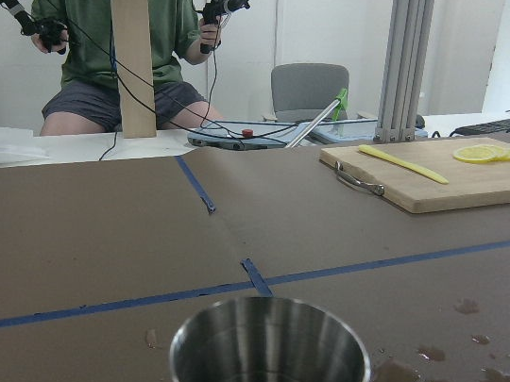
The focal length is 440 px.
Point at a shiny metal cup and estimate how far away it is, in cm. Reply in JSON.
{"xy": [262, 364], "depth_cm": 17.1}
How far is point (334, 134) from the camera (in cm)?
119.4
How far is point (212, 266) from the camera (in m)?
0.378
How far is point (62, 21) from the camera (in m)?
1.587
